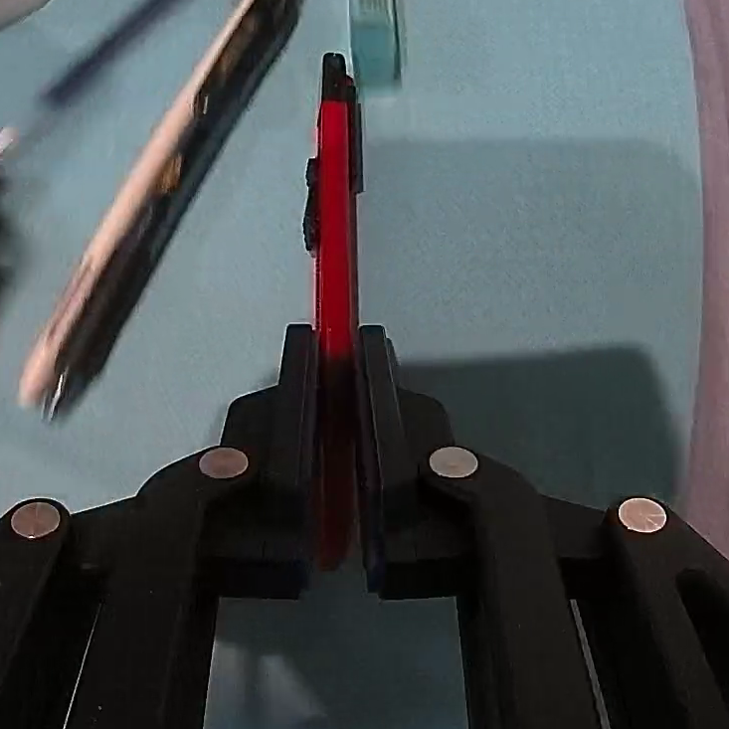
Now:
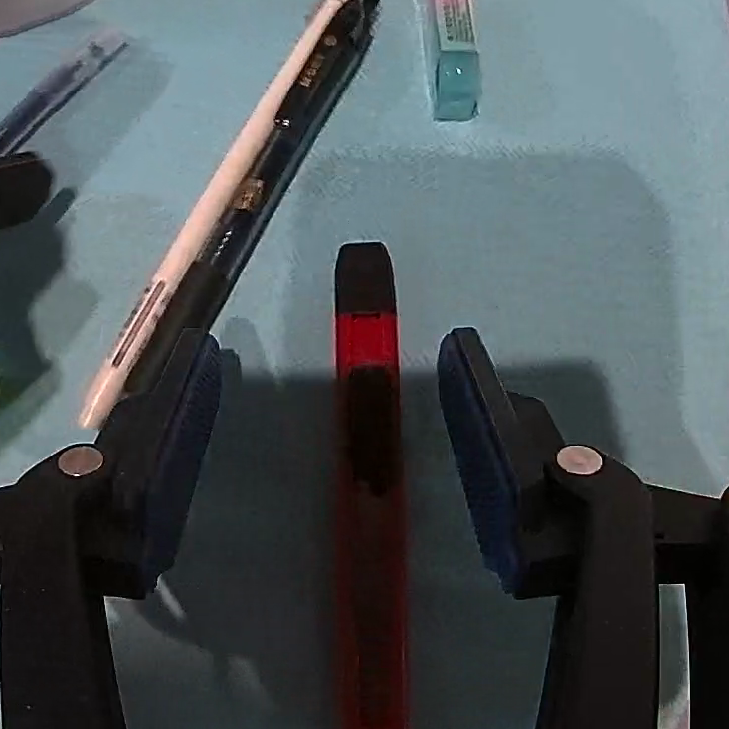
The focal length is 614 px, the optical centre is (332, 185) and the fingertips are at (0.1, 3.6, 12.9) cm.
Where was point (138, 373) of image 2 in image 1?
[68, 347]
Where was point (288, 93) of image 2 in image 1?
[206, 80]
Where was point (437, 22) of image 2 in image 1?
out of view
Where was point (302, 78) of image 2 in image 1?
[219, 64]
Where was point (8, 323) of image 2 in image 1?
out of view
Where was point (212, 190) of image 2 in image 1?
[136, 176]
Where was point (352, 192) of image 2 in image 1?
[273, 170]
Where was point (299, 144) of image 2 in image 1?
[216, 128]
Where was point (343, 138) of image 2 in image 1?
[266, 118]
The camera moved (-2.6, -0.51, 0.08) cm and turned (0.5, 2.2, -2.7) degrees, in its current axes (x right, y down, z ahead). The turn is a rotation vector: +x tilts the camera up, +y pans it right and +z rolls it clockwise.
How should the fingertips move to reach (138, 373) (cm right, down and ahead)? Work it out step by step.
Match in image 1: (68, 347)
Lens distortion: too large to triangulate
Estimated depth ≈ 13.0 cm
Right of the camera ≈ -4.4 cm
Down from the camera ≈ 4.3 cm
Offset = (right, down, depth) − fingertips = (-4.4, 4.3, 13.0) − (0.1, 3.6, 12.9) = (-4.5, 0.7, 0.1) cm
Is that point where the fingertips would close? maybe
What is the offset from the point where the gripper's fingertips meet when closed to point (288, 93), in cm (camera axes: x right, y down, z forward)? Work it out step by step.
Match in image 1: (206, 80)
Lens distortion: small
Without the rotation = (206, 80) rotated by (-0.5, -2.2, 2.7) degrees = (186, 78)
Shift in x = 186 − 288 = -102 px
Pixels from centre = 186 − 332 = -146 px
Depth = (focal length × move right − pixels from centre × move ahead) / shift = (614 × (-2.6) − (-146) × 0.08) / (-102) = (-1596.4 − (-11.68)) / (-102) = -1584.72 / (-102) = 15.5 cm
Right of the camera = (x − centre x) × depth / focal length = (288 − 332) × 15.5 / 614 = -1.1 cm
Down from the camera = (y − centre y) × depth / focal length = (93 − 185) × 15.5 / 614 = -2.3 cm
Offset = (right, down, depth) − fingertips = (-1.1, -2.3, 15.5) − (0.1, 3.6, 12.9) = (-1.2, -5.9, 2.6) cm
Is that point where the fingertips would close? no
